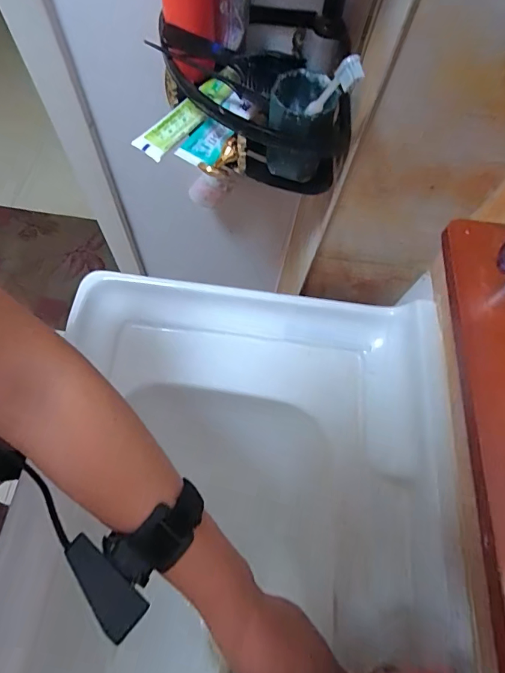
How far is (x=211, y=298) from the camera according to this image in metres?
0.552

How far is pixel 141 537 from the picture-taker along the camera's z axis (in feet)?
1.026

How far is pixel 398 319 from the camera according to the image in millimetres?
537

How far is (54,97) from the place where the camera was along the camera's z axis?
55.1 centimetres

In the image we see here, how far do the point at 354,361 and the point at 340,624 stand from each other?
0.927 feet

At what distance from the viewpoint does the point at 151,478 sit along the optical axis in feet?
1.027

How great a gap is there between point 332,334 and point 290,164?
25.3 cm

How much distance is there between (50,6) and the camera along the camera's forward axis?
42.9 cm

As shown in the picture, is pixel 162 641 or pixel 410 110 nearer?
pixel 410 110

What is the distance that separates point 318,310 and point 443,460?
0.228m

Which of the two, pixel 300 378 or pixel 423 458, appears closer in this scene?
pixel 423 458

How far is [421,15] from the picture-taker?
0.805ft

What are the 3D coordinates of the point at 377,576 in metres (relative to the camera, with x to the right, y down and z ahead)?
(0.136, 0.257, 0.502)

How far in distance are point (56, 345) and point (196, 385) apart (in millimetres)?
287

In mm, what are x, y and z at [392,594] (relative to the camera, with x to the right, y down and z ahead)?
(148, 268, 491)

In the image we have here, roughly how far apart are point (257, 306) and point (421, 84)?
0.328 meters

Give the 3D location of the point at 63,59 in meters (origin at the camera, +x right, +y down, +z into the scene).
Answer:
(-0.258, -0.376, 0.490)

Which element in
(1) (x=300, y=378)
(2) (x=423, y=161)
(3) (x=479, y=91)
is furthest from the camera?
(1) (x=300, y=378)

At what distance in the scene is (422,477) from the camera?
0.512 metres

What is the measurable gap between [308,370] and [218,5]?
0.463 meters

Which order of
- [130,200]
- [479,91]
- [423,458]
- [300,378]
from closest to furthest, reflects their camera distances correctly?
[479,91]
[423,458]
[300,378]
[130,200]

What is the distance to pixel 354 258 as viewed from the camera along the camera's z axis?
55.1 cm

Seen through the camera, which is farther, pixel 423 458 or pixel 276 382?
pixel 276 382
